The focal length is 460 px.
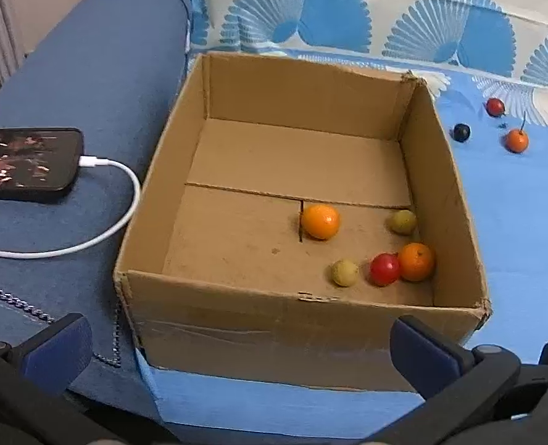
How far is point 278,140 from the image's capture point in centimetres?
59.0

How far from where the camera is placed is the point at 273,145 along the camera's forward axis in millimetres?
584

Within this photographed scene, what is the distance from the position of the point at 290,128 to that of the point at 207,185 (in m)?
0.15

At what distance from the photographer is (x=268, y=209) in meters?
0.51

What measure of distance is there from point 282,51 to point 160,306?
57.5 centimetres

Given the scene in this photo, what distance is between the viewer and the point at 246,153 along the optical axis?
56.7 cm

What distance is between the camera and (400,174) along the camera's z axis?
0.56 meters

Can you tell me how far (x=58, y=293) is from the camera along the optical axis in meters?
0.30

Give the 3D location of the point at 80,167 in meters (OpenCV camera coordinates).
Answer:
(-0.162, -0.046, 0.361)

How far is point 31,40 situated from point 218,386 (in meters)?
0.99

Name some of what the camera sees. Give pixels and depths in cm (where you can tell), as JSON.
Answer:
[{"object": "stem", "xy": [523, 126], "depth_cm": 70.1}, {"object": "white charging cable", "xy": [50, 254]}, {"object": "open cardboard box", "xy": [293, 326], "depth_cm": 33.7}, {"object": "red fruit", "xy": [495, 106], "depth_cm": 70.5}]

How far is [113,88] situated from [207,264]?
0.701 ft

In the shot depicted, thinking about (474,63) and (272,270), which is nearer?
(272,270)

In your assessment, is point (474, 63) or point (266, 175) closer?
point (266, 175)

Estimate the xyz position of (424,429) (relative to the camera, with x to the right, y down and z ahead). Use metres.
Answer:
(0.025, 0.034, 0.067)

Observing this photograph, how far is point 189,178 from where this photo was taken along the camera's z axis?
530 millimetres

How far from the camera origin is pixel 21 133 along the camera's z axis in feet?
1.16

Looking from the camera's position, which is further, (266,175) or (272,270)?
(266,175)
